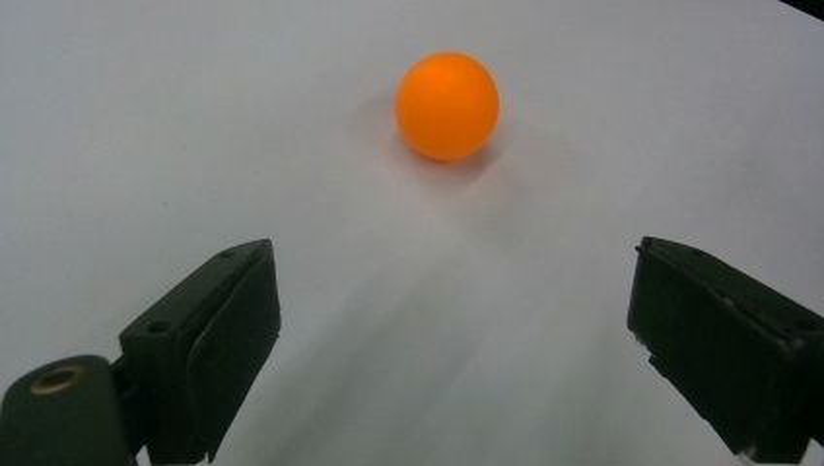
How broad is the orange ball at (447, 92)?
38 millimetres
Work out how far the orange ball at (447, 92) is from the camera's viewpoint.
146 millimetres
